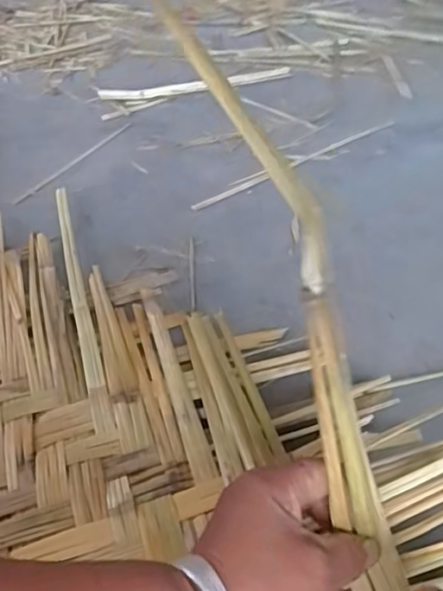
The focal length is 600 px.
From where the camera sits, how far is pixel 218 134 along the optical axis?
0.773 m

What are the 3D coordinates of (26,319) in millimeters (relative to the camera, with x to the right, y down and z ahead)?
(-180, 22, 543)

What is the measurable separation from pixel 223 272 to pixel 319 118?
0.306 meters

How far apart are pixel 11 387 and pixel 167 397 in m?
0.134

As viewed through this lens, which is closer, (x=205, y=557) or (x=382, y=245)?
(x=205, y=557)

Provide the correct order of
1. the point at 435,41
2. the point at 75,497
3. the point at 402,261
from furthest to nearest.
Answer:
the point at 435,41 > the point at 402,261 > the point at 75,497

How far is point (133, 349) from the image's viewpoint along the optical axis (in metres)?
0.503

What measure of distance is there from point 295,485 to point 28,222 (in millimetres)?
520

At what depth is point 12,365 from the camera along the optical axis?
19.85 inches

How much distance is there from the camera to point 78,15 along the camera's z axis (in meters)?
1.092

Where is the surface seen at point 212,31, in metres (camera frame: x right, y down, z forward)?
(-0.018, -0.474, 1.070)

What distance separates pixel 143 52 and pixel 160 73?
12.9cm

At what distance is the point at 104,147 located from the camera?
793mm

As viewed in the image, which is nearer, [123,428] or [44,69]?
[123,428]

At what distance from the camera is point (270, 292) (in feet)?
1.895

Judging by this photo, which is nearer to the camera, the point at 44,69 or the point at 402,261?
the point at 402,261

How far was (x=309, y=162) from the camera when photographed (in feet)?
2.361

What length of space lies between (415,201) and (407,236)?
0.199 feet

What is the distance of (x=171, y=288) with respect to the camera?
58.4 cm

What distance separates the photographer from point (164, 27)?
1.083 metres

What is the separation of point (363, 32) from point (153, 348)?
2.250 feet

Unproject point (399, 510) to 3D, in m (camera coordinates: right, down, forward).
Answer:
(0.108, 0.131, 0.369)

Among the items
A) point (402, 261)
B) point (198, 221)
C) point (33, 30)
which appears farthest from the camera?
point (33, 30)
